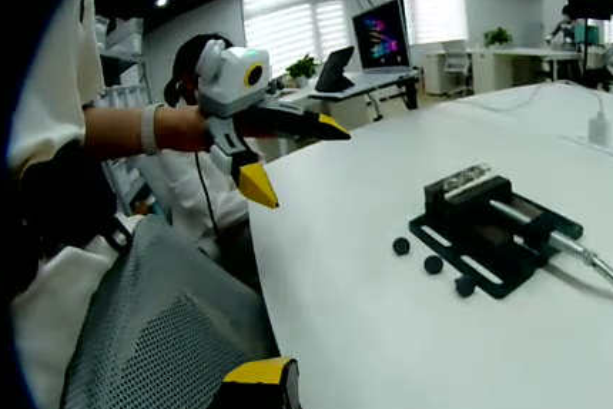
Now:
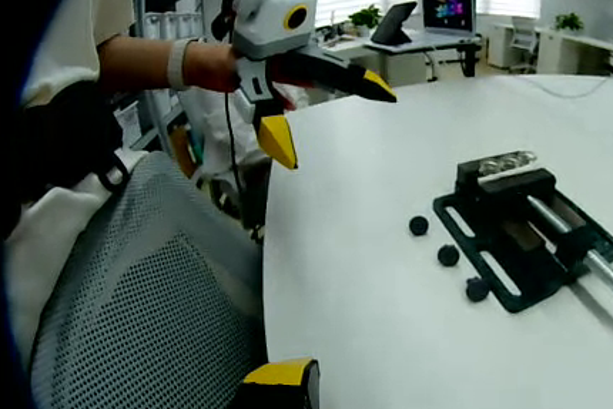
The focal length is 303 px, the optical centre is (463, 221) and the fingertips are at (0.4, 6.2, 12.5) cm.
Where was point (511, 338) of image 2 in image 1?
[500, 322]
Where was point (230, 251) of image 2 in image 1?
[234, 302]
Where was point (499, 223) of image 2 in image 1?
[470, 228]
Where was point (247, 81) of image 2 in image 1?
[220, 137]
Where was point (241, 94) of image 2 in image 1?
[217, 149]
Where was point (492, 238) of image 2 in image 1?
[467, 243]
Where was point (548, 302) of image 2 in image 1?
[527, 284]
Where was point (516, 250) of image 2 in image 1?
[490, 247]
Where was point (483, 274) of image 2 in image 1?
[467, 273]
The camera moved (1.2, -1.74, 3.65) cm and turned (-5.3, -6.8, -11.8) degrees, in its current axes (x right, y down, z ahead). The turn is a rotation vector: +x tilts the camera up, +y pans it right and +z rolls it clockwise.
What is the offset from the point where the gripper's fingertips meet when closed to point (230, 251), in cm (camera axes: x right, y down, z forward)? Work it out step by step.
Same point in image 1: (234, 302)
Lens distortion: too large to triangulate
Depth: about 22.8 cm
Right of the camera: about -22.5 cm
Down from the camera: about 2.9 cm
Offset = (right, down, depth) - fingertips = (-22.5, 2.9, 22.8) - (0.4, 6.2, 12.5) = (-22.9, -3.3, 10.3) cm
Between the fingers? no
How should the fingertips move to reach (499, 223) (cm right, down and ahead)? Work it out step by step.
Same point in image 1: (470, 228)
Lens distortion: small
Without the rotation = (470, 228) rotated by (5.3, 6.8, 11.8) degrees = (507, 205)
Parallax in y = 205 - 223 = -18 px
Pixels from centre = 205 - 221 = -16 px
Depth = (focal length * move down - pixels from centre * move ahead) / parallax = (303 * (-1.74) - (-16) * 3.65) / (-18) = (-527.22 - (-58.4)) / (-18) = -468.82 / (-18) = 26.0 cm
Right of the camera = (x - centre x) * depth / focal length = (499 - 463) * 26.0 / 303 = 3.1 cm
Down from the camera = (y - centre y) * depth / focal length = (223 - 221) * 26.0 / 303 = 0.2 cm
Offset = (right, down, depth) - fingertips = (3.1, 0.2, 26.0) - (0.4, 6.2, 12.5) = (2.7, -6.0, 13.5) cm
Between the fingers? no
